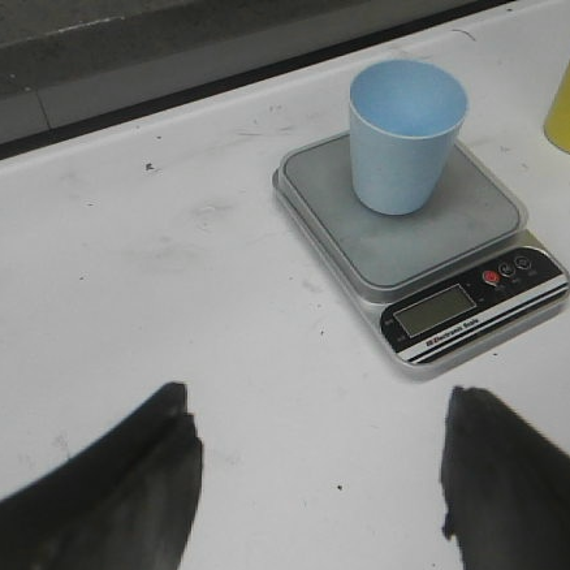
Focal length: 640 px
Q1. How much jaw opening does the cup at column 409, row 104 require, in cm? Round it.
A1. 7 centimeters

